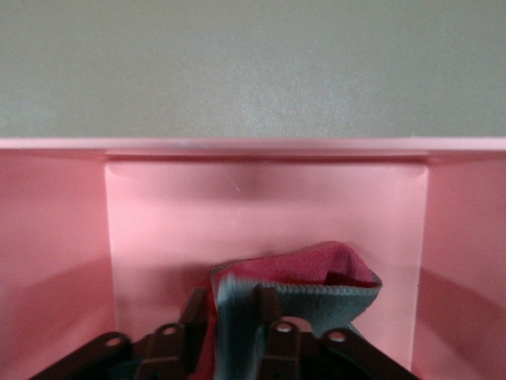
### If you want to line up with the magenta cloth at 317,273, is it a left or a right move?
right

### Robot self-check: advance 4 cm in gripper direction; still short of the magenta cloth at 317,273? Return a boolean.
false

